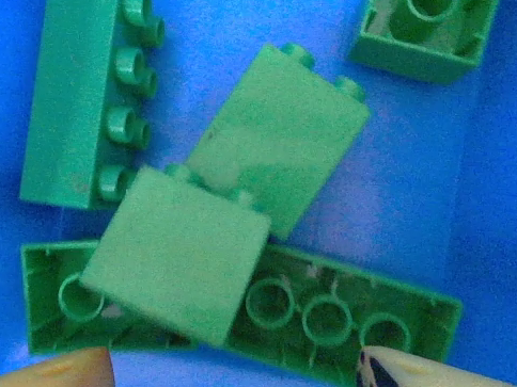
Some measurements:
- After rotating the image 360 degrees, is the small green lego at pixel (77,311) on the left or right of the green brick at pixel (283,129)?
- Left.
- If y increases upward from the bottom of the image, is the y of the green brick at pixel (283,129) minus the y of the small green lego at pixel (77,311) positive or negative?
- Positive.
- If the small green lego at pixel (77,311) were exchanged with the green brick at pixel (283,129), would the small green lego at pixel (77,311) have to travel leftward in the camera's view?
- No.
